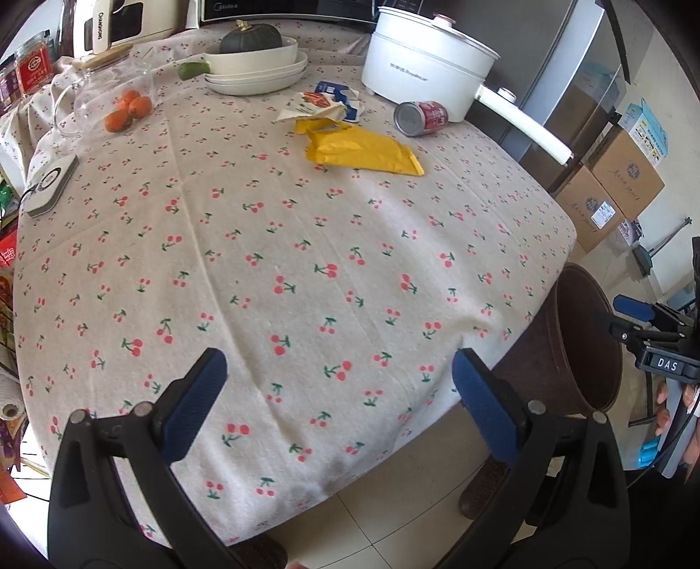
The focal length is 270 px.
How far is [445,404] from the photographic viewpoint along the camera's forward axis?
0.199 m

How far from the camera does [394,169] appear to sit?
263 mm

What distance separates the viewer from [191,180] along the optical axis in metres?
0.221

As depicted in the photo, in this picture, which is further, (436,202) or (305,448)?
(436,202)

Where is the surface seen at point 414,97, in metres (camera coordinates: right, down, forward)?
(0.123, -0.288, 0.355)

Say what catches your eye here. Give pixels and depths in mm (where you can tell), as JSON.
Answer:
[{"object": "cherry-print table", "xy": [306, 272], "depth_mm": 198}, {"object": "dark squash", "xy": [251, 39]}, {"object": "blue-and-white packet", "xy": [351, 112]}, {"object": "yellow padded envelope", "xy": [363, 151], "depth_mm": 253}, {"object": "brown bin", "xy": [586, 346]}, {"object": "glass jug", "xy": [101, 96]}]

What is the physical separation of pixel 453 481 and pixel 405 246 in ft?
1.630

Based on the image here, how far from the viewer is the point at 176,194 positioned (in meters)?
0.209

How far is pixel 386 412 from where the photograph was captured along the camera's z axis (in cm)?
14.7

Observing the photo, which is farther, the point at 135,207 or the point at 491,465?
the point at 491,465

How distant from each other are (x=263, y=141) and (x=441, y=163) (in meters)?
0.223

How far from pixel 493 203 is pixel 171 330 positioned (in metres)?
0.360

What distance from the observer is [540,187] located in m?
0.378

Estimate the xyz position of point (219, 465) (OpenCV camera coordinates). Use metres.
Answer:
(-0.069, 0.111, 0.116)

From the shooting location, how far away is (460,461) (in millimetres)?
409

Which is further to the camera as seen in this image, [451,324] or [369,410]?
[451,324]

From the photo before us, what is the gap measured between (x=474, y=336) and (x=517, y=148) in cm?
56.7

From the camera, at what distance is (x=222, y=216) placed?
8.15 inches
